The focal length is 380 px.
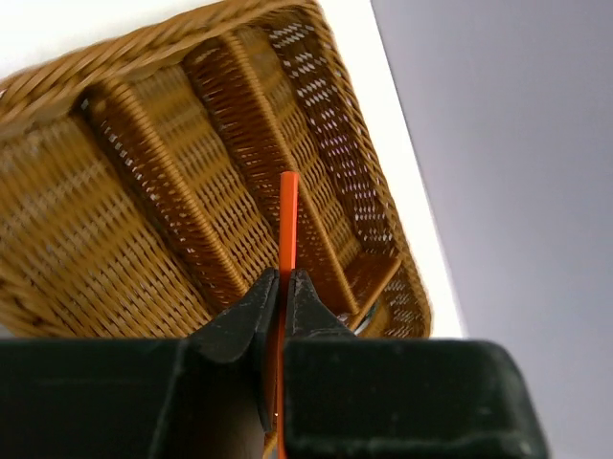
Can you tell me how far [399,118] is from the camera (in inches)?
19.90

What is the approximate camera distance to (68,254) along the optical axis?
8.74 inches

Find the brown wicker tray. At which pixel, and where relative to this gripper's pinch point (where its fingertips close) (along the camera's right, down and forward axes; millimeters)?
(144,48), offset (-78, -116, 50)

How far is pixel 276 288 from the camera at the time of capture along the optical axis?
119 millimetres

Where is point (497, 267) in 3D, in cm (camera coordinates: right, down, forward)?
(30.0, 5.2, 56.4)

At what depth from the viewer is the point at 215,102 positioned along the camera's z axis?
28.0 cm

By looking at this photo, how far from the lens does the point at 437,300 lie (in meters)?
0.602

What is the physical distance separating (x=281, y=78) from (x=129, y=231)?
193 mm

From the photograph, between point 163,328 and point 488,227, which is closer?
point 163,328

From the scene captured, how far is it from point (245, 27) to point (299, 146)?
111mm

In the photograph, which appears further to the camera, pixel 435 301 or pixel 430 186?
pixel 435 301

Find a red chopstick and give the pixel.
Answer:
(288, 220)

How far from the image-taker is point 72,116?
0.219m

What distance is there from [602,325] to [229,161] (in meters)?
0.557

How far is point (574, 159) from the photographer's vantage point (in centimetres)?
42.4

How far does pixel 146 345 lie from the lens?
3.4 centimetres

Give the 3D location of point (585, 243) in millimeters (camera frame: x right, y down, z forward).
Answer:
(362, 13, 469)

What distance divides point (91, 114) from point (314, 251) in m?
0.191

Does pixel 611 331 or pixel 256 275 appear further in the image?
pixel 611 331
